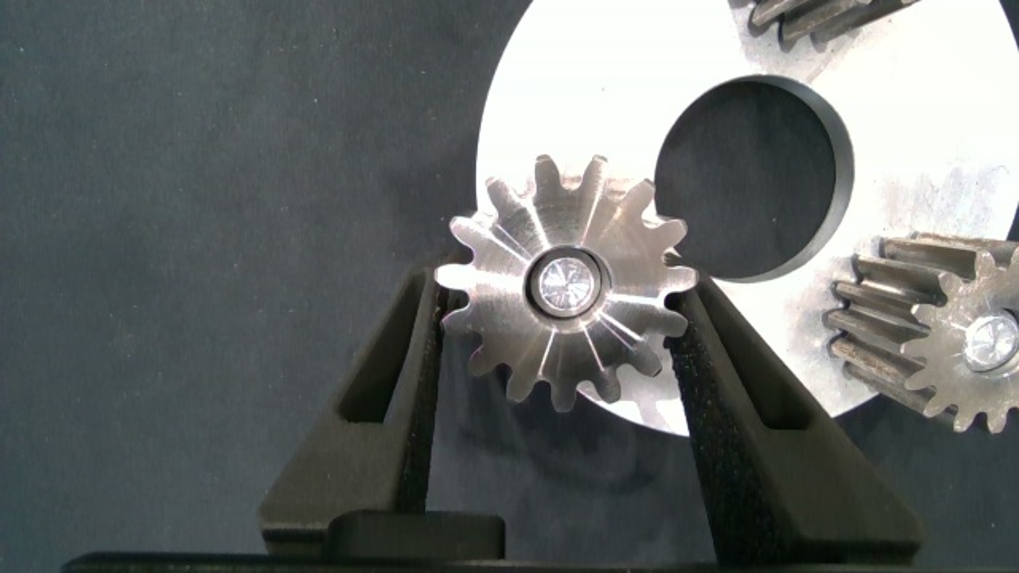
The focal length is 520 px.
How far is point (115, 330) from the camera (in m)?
0.14
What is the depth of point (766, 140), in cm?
13.3
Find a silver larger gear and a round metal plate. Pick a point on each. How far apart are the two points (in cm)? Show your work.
Silver larger gear: at (567, 280), depth ≈ 10.0 cm
Round metal plate: at (908, 86), depth ≈ 12.2 cm
Difference in the image plane ≈ 9.6 cm
Depth difference = 12.2 − 10.0 = 2.2 cm
Total distance = √(difference in the image plane² + depth difference²) = √(9.6² + 2.2²) = 9.8 cm
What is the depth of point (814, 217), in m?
0.14
